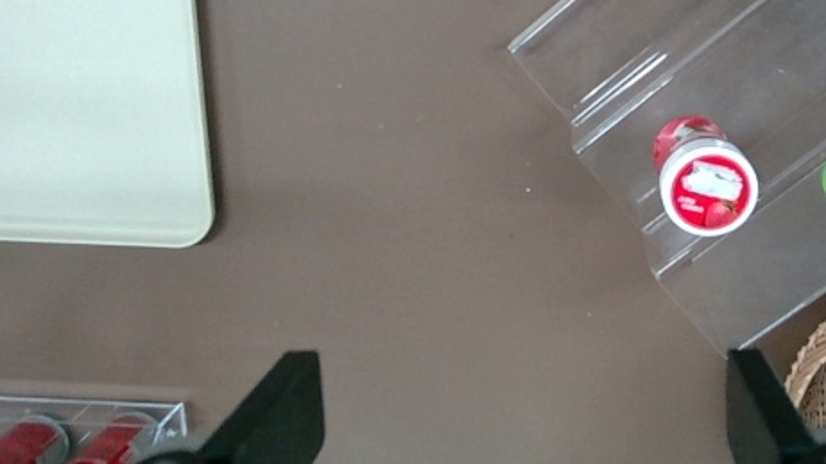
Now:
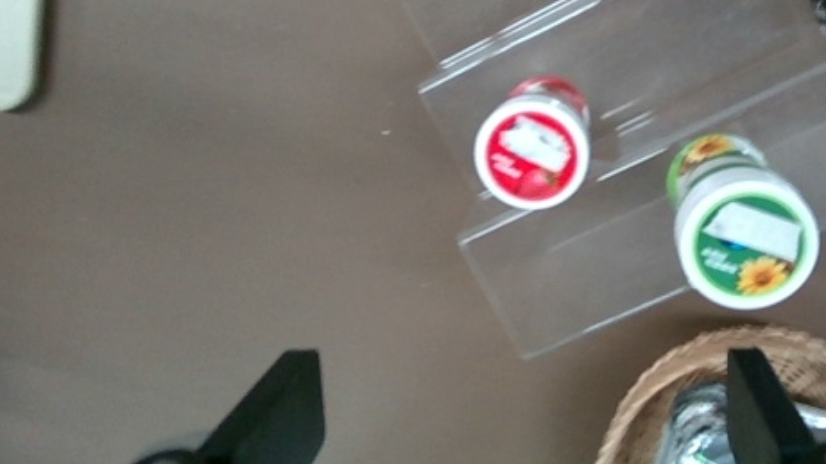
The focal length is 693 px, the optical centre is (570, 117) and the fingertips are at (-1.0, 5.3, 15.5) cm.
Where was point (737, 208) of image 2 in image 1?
out of view
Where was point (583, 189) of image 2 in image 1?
[755, 208]
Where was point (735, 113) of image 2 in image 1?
out of view
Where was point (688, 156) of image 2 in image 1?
out of view
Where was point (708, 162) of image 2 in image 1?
out of view
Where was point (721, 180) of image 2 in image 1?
out of view
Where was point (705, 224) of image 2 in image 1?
out of view
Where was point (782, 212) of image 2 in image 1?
out of view
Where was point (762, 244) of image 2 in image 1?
out of view
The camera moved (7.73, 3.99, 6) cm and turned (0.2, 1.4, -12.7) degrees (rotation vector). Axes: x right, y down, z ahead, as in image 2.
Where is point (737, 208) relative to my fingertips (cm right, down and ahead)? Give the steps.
In image 1: out of view, so can't triangulate
Estimated depth ≈ 26.7 cm
Right of the camera = (x − centre x) × depth / focal length = (737 − 570) × 26.7 / 693 = 6.4 cm
Down from the camera = (y − centre y) × depth / focal length = (208 − 117) × 26.7 / 693 = 3.5 cm
Offset = (right, down, depth) − fingertips = (6.4, 3.5, 26.7) − (-1.0, 5.3, 15.5) = (7.4, -1.8, 11.2) cm
Between the fingers? no
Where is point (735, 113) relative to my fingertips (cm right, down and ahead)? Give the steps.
In image 1: out of view, so can't triangulate
Estimated depth ≈ 34.6 cm
Right of the camera = (x − centre x) × depth / focal length = (735 − 570) × 34.6 / 693 = 8.2 cm
Down from the camera = (y − centre y) × depth / focal length = (113 − 117) × 34.6 / 693 = -0.2 cm
Offset = (right, down, depth) − fingertips = (8.2, -0.2, 34.6) − (-1.0, 5.3, 15.5) = (9.2, -5.5, 19.1) cm
Between the fingers? no
